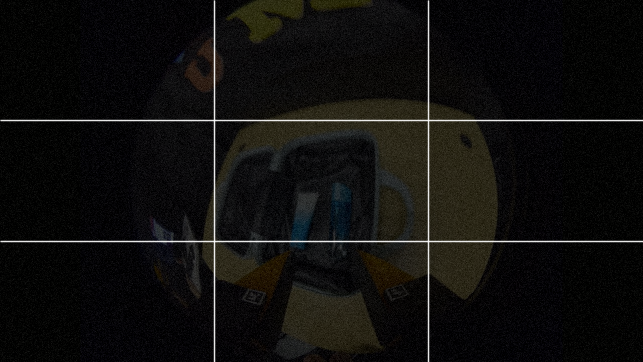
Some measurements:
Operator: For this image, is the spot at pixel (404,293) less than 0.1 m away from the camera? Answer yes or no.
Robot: yes
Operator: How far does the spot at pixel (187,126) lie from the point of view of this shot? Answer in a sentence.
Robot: It's roughly 0.481 m from the lens.
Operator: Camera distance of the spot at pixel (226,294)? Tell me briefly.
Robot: Approximately 0.064 m.
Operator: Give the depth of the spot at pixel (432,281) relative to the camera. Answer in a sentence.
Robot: That's 0.068 m.
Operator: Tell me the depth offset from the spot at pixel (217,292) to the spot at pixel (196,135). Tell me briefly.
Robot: 0.487 m farther.
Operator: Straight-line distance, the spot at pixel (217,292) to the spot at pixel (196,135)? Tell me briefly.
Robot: Straight line: 0.794 m.
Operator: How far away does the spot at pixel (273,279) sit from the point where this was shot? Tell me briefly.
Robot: Looks like 0.096 m.
